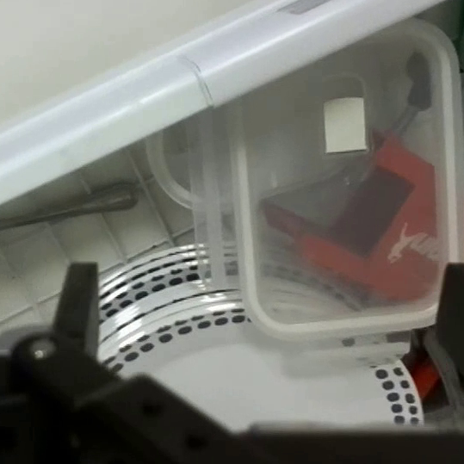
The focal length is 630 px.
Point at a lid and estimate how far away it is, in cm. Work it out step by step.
Position in the image: (347, 133)
Endpoints: (234, 188), (463, 172)
Size in the image = √((463 − 234)² + (188 − 172)²) = 230 px
True size ≈ 13.5 cm
Depth = focal length × true size / size in the image = 630 × 13.5 / 230 = 37.0 cm
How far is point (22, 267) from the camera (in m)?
0.425
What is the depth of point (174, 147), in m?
0.406
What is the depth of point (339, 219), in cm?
38.7
